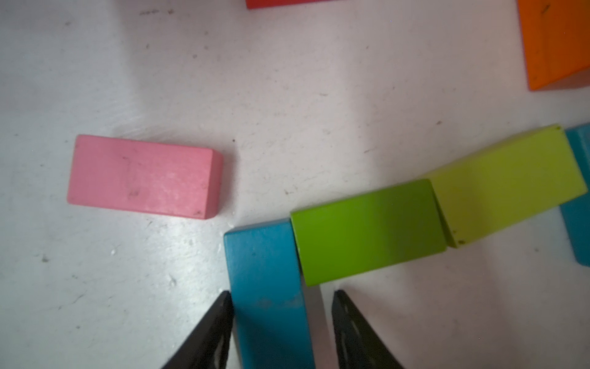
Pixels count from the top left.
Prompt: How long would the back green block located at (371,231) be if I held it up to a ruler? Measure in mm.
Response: 60 mm

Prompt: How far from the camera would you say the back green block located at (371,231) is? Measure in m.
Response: 0.085 m

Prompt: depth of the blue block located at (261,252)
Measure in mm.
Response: 84 mm

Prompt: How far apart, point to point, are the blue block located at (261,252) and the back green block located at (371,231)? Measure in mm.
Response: 46 mm

